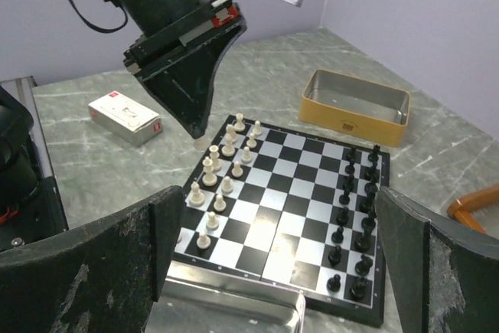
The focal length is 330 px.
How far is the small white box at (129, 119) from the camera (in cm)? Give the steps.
Actual span ≈ 11.9 cm
Edge pixels: (94, 100), (156, 135)
Span in pixels = √((156 - 94)² + (135 - 100)²) = 71 px
Distance from the camera = focal length · actual span / span in pixels = 330 · 11.9 / 71 = 55.3 cm
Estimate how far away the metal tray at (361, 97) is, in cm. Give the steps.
Actual span ≈ 20.2 cm
Edge pixels: (309, 83), (408, 109)
Span in pixels = √((408 - 309)² + (109 - 83)²) = 102 px
Distance from the camera = focal length · actual span / span in pixels = 330 · 20.2 / 102 = 65.4 cm
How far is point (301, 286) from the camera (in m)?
0.38
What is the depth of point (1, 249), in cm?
37.3
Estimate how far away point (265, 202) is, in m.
0.45
